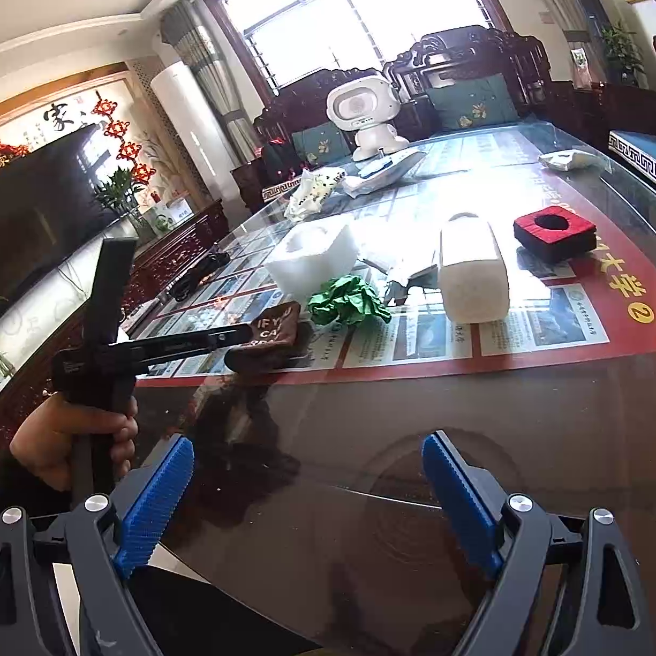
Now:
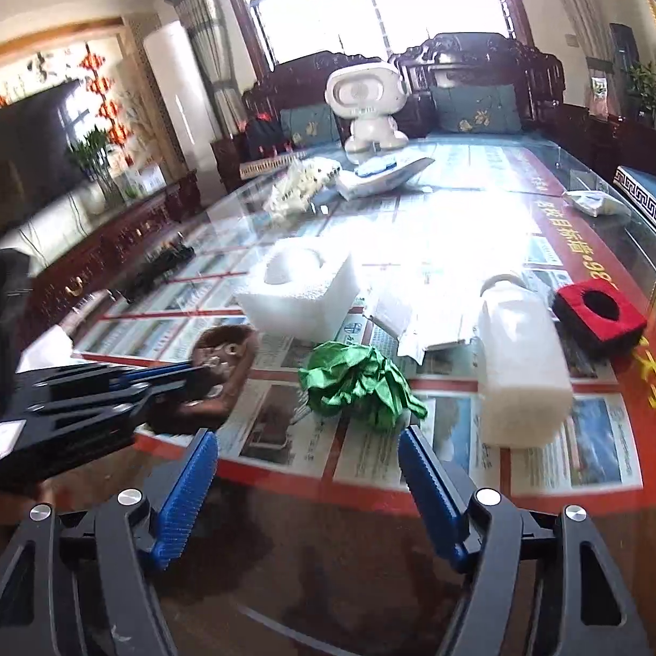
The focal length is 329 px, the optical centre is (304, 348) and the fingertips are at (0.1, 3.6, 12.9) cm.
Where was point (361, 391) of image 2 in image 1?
[341, 301]
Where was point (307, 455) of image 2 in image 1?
[323, 357]
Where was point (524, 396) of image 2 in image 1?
[466, 273]
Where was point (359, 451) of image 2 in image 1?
[361, 348]
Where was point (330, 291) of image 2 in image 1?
[332, 249]
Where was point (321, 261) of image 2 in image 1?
[325, 231]
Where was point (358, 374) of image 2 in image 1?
[343, 293]
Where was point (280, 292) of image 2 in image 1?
[294, 255]
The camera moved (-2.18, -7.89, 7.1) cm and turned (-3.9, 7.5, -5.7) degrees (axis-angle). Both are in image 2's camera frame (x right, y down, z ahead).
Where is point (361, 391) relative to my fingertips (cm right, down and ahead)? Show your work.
In image 1: (341, 301)
Lens distortion: small
Without the rotation = (341, 301) rotated by (3.9, -7.5, 5.7) degrees = (304, 280)
Shift in y = 280 − 391 = -111 px
Pixels from centre = 280 − 348 = -68 px
Depth = (focal length × move down − pixels from centre × move ahead) ÷ shift = (329 × (-7.89) − (-68) × 7.1) ÷ (-111) = (-2595.81 − (-482.8)) ÷ (-111) = -2113.01 ÷ (-111) = 19.0 cm
Right of the camera = (x − centre x) × depth ÷ focal length = (361 − 304) × 19.0 ÷ 329 = 3.3 cm
Down from the camera = (y − centre y) × depth ÷ focal length = (391 − 348) × 19.0 ÷ 329 = 2.5 cm
Offset = (right, down, depth) − fingertips = (3.3, 2.5, 19.0) − (0.1, 3.6, 12.9) = (3.2, -1.1, 6.1) cm
Between the fingers? no
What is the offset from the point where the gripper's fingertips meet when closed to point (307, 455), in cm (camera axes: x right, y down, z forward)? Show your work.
In image 1: (323, 357)
Lens distortion: small
Without the rotation = (323, 357) rotated by (3.9, -7.5, 5.7) degrees = (280, 334)
Shift in y = 334 − 455 = -121 px
Pixels from centre = 334 − 348 = -14 px
Depth = (focal length × move down − pixels from centre × move ahead) ÷ shift = (329 × (-7.89) − (-14) × 7.1) ÷ (-121) = (-2595.81 − (-99.4)) ÷ (-121) = -2496.41 ÷ (-121) = 20.6 cm
Right of the camera ≈ 0.2 cm
Down from the camera ≈ 7.0 cm
Offset = (right, down, depth) − fingertips = (0.2, 7.0, 20.6) − (0.1, 3.6, 12.9) = (0.1, 3.4, 7.7) cm
Between the fingers? no
